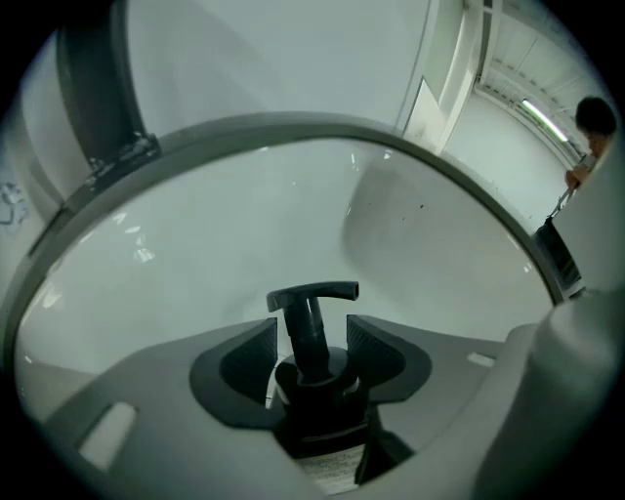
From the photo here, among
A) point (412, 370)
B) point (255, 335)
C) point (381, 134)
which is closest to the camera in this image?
point (412, 370)

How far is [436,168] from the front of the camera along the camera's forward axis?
10.6 cm

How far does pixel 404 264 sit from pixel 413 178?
88 millimetres

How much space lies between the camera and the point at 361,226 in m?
0.153

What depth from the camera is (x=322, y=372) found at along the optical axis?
3.24 inches

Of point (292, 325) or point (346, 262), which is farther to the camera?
point (346, 262)

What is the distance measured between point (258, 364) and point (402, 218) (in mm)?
173

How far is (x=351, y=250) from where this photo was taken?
160mm

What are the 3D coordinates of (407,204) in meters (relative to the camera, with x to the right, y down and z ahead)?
(0.094, -0.044, 0.129)

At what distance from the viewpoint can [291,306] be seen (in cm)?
8.6

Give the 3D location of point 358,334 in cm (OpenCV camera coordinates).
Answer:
(3.0, 5.8, 8.8)

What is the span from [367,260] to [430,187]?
3.83 inches

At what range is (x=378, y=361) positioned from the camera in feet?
0.222

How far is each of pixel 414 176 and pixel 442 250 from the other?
0.255 ft

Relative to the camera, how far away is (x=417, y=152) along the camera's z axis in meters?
0.111

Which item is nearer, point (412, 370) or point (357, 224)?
point (412, 370)

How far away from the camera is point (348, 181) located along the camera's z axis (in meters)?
0.136

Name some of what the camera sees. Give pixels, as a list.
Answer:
- pump bottle [314, 395]
